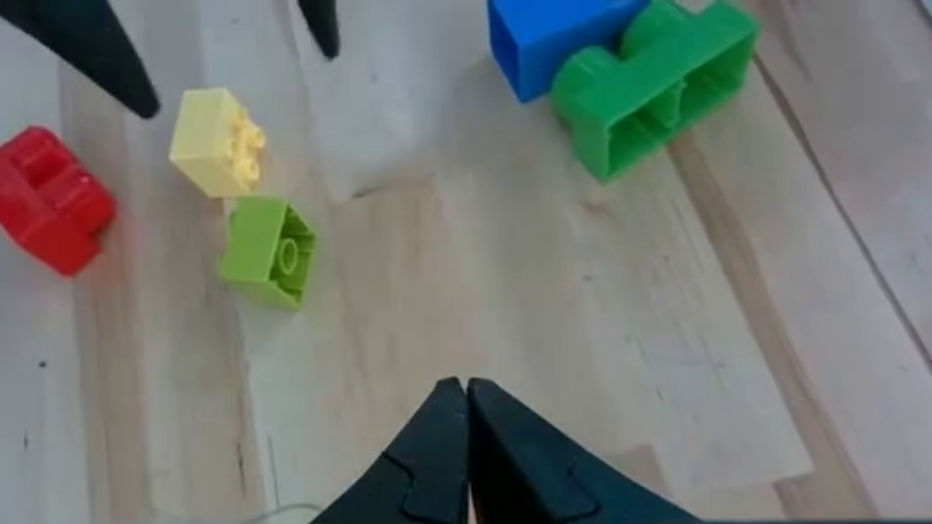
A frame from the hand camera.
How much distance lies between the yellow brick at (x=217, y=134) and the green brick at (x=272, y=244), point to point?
5.6 centimeters
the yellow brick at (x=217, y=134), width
3.6 centimeters
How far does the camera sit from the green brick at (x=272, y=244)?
20.1 centimeters
